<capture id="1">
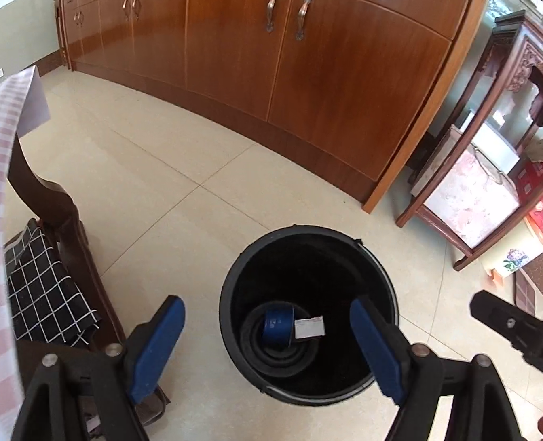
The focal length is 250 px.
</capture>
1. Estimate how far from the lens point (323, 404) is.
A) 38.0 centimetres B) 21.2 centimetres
B)
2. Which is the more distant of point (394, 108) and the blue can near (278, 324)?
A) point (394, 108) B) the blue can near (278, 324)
A)
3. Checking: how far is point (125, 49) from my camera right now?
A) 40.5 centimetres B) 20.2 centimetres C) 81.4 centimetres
C)
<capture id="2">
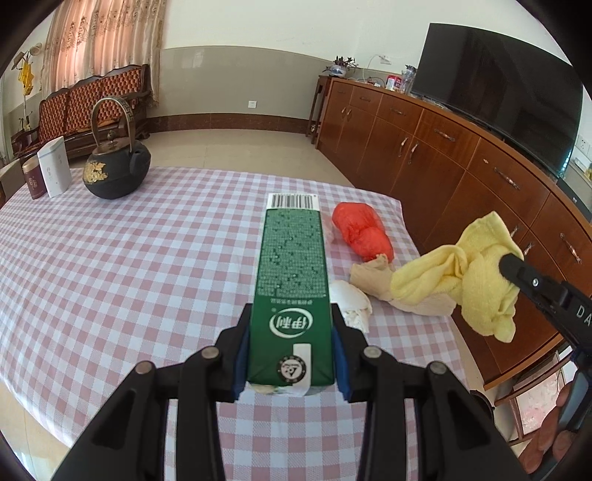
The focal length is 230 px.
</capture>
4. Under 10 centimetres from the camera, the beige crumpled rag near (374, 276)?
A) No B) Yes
A)
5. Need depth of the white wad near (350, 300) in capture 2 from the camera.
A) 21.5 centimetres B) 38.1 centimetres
A)
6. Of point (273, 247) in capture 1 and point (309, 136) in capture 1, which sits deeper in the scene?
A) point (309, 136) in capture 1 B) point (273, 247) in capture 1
A)
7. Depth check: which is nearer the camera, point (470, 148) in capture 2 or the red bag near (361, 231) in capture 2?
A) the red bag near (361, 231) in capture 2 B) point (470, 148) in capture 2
A)
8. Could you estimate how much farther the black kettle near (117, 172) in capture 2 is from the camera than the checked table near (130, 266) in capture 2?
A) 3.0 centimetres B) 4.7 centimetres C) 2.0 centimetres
B)
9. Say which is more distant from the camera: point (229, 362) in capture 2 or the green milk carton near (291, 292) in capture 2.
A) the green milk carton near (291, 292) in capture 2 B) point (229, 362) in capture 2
A)
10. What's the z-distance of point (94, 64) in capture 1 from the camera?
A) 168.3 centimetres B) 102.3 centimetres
B)
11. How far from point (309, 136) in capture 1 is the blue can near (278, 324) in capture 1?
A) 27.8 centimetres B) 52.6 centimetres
B)
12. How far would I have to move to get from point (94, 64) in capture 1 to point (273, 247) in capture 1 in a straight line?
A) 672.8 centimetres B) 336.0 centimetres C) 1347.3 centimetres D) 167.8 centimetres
D)
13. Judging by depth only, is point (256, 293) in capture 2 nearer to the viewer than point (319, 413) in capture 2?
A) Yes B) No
A)
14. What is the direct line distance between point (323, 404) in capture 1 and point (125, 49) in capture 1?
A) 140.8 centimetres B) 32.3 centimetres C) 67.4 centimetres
A)
